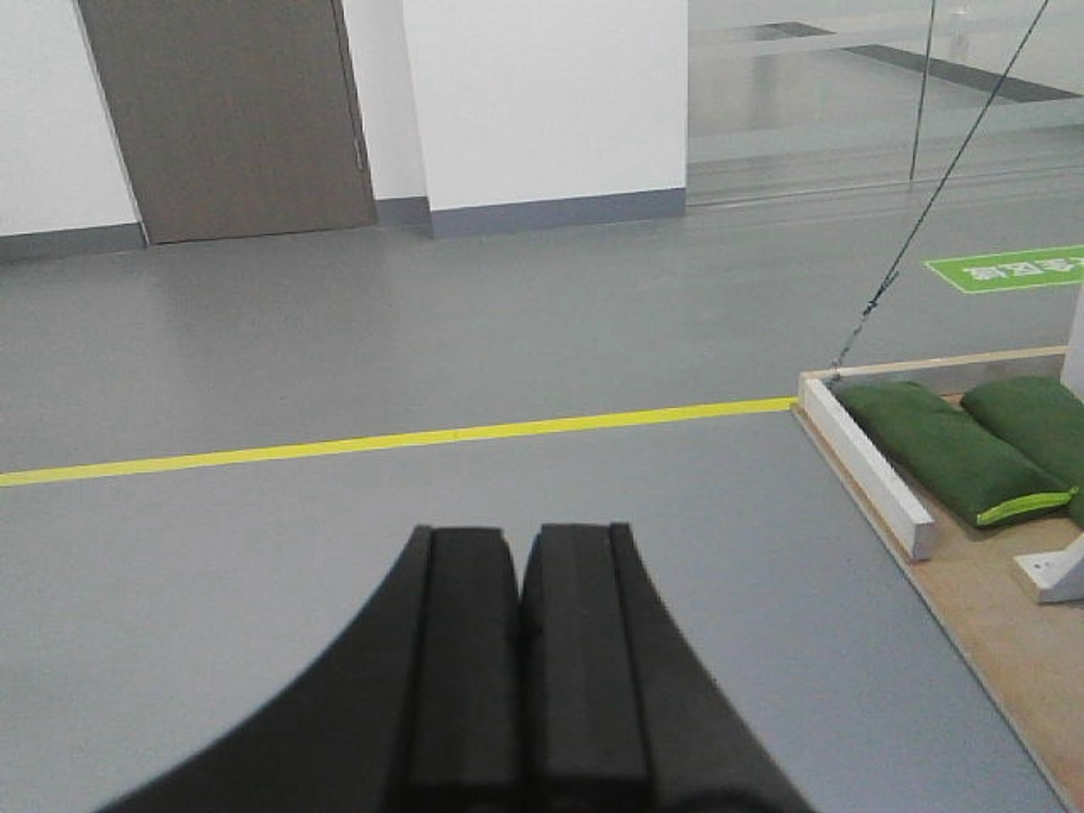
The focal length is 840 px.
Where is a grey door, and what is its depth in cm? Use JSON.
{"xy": [231, 110], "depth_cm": 311.4}
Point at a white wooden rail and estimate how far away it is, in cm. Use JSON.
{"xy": [864, 466], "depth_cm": 149.4}
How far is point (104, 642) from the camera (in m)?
1.373
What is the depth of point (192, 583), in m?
1.483
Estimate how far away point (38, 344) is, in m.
2.538
